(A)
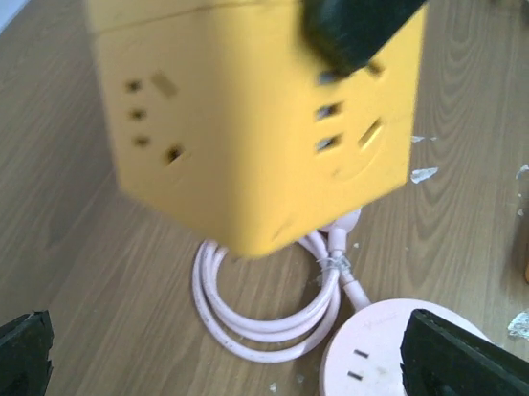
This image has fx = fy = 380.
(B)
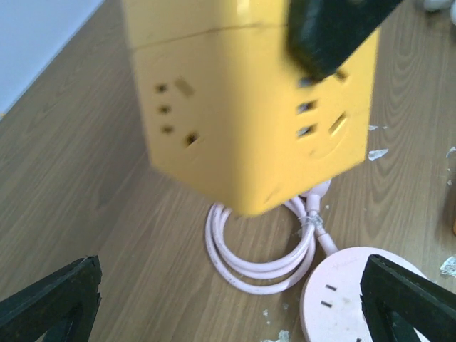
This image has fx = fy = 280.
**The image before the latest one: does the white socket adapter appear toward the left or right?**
right

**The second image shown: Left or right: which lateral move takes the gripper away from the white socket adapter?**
left

